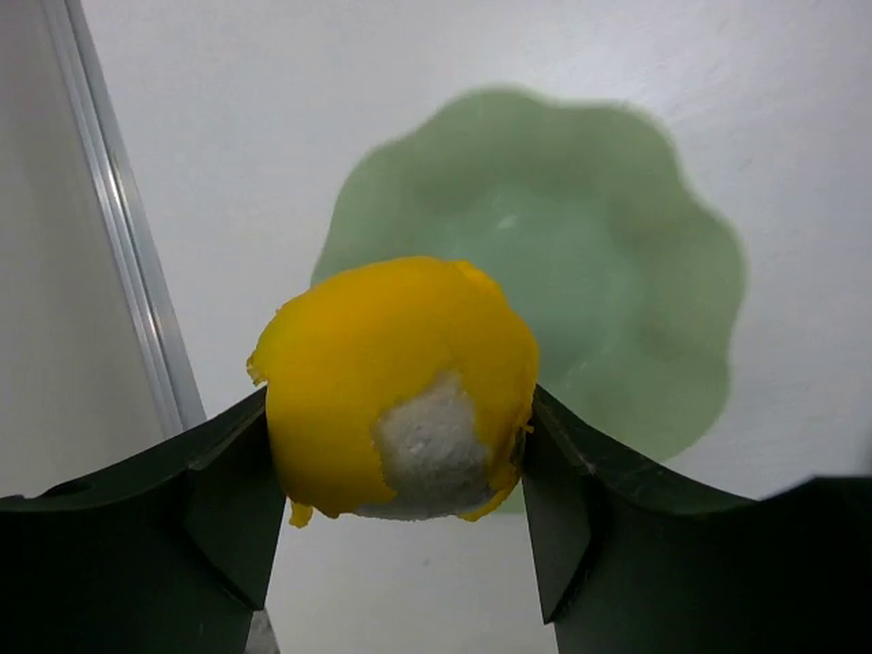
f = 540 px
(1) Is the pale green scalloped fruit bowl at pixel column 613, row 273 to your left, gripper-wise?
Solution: no
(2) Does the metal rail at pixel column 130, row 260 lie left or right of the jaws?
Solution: left
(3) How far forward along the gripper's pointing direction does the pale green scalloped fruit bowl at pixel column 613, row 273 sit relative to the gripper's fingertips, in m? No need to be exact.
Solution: 0.14 metres
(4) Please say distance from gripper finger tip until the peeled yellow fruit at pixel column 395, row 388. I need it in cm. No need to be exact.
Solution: 4 centimetres
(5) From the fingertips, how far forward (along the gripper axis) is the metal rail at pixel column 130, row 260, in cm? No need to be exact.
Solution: 24 centimetres
